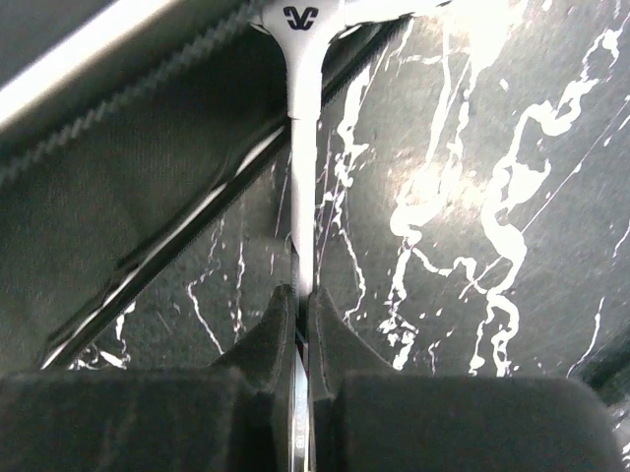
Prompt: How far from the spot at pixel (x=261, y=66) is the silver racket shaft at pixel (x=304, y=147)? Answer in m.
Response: About 0.060 m.

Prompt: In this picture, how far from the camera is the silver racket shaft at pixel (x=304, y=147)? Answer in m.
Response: About 0.123 m.

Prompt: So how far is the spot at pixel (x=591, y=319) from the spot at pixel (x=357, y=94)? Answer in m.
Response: About 0.160 m.

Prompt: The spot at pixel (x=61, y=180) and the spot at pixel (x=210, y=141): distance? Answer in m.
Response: About 0.070 m.

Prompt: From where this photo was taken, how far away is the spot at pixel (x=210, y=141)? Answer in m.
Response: About 0.178 m.

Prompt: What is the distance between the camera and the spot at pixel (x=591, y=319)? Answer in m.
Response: About 0.211 m.

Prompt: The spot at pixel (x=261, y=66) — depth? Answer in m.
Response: About 0.165 m.

